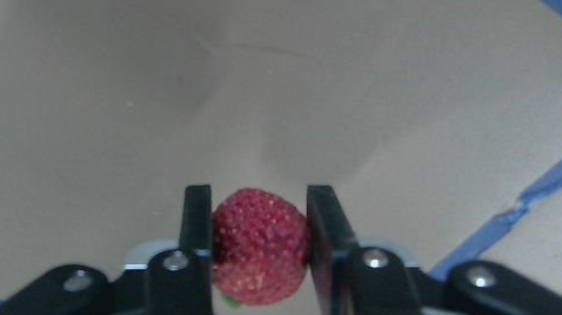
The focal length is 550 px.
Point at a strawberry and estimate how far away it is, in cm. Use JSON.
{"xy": [262, 238], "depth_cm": 14.0}
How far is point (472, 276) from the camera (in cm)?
10.4
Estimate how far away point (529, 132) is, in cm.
17.6
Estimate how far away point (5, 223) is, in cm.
21.7
